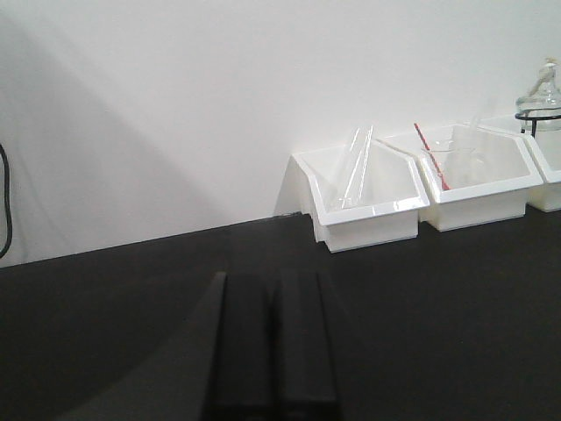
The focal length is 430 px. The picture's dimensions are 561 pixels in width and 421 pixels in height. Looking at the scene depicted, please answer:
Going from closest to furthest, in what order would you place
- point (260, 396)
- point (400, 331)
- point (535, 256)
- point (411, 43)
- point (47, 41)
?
point (260, 396) < point (400, 331) < point (535, 256) < point (47, 41) < point (411, 43)

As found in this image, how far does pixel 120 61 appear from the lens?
2.345ft

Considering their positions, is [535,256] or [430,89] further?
[430,89]

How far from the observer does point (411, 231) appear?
0.613 metres

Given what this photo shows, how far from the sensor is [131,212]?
781 mm

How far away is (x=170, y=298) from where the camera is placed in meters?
0.571

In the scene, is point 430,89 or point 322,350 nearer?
point 322,350

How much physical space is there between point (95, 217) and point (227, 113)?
0.987 feet

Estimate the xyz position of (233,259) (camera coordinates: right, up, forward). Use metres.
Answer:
(-0.056, -0.103, 0.652)

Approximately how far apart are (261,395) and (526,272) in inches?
20.07

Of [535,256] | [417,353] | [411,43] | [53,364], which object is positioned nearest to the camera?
[417,353]

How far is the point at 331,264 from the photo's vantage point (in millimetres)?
582

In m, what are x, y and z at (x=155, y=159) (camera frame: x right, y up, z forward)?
(-0.202, 0.056, 0.761)

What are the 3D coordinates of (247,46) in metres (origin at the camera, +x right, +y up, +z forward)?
(-0.038, 0.243, 0.726)

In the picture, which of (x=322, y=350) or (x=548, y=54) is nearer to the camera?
(x=322, y=350)

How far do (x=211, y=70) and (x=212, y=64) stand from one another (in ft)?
0.033

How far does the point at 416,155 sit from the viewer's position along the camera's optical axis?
624 millimetres

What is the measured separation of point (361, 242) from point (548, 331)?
0.838ft

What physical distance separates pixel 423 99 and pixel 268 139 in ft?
0.942

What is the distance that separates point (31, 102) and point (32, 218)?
203 mm

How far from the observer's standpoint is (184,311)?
1.747 feet

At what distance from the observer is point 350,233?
0.602 m

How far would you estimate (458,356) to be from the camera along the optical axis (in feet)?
1.254
